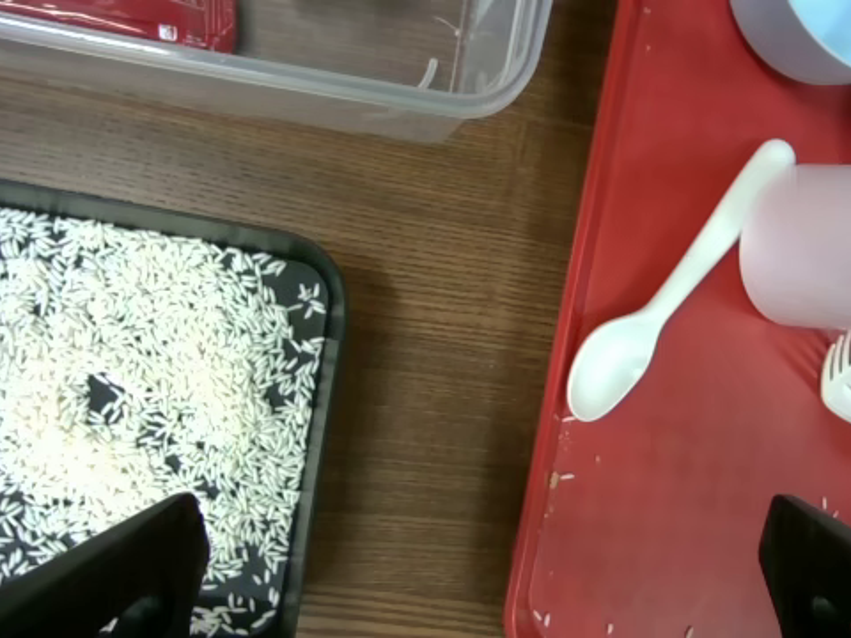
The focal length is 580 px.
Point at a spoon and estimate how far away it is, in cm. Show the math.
Position in the image: (616, 353)
Endpoints: (570, 409), (791, 150)
Size in pixels = sqrt((791 - 570)**2 + (409 - 150)**2) = 340 px
Actual size ~ 15.7 cm
Distance = focal length * actual size / size in pixels = 580 * 15.7 / 340 = 26.8 cm
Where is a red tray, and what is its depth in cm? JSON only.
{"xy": [722, 436], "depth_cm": 28.3}
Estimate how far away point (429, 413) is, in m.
0.258
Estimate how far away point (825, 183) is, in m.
0.238
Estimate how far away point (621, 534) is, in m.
0.278
